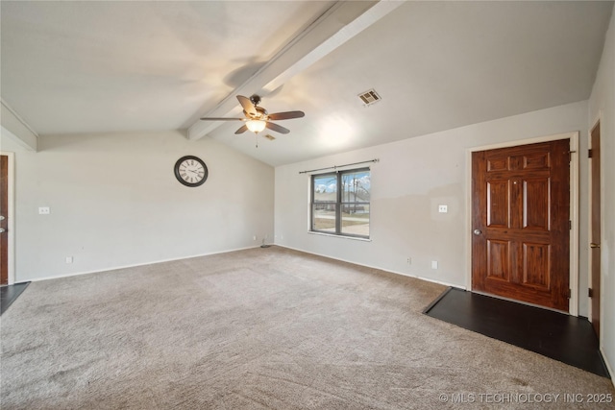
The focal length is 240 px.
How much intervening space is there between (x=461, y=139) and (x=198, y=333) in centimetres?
416

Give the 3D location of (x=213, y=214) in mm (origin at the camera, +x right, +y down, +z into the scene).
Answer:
(-2285, 234, 5809)

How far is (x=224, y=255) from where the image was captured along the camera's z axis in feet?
18.3

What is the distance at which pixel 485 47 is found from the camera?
2.18m

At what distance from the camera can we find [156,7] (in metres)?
1.61

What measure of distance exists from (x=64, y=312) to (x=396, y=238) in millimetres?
4706

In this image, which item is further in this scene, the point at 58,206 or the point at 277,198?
the point at 277,198

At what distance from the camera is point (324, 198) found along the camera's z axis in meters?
5.82

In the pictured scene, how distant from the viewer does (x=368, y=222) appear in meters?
4.83

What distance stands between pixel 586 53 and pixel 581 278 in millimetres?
2290

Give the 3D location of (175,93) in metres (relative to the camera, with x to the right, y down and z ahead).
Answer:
(-1.76, -1.49, 3.18)

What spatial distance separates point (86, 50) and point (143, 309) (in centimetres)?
269

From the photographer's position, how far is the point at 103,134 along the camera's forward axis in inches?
175

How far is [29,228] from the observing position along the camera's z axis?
3.90 metres

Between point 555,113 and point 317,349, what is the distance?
3724mm

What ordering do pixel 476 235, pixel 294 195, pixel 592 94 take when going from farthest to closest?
pixel 294 195 > pixel 476 235 > pixel 592 94

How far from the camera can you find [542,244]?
291 cm

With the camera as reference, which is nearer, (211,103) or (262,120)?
(262,120)

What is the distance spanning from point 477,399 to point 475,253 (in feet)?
7.59

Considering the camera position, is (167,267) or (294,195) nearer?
(167,267)

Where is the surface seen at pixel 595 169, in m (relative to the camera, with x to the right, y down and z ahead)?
(2.87, -0.35, 2.38)

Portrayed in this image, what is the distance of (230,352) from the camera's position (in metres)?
2.04

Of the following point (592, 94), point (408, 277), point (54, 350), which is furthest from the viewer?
point (408, 277)
